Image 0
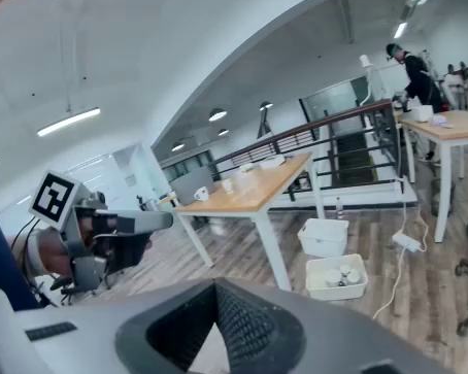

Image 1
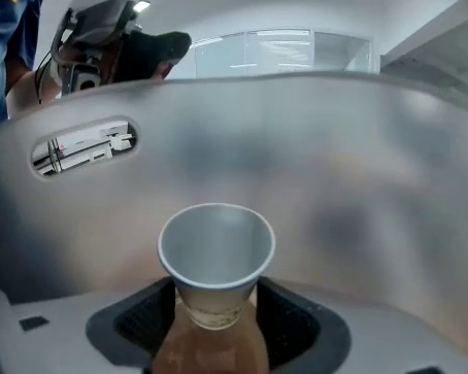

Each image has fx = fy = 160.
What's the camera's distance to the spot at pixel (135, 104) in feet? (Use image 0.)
11.2 feet

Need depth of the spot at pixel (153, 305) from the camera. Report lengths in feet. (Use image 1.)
0.2 feet

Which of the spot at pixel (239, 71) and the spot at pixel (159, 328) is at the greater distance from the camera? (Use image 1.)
The spot at pixel (239, 71)

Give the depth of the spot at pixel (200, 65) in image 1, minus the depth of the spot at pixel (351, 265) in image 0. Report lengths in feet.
6.0 feet

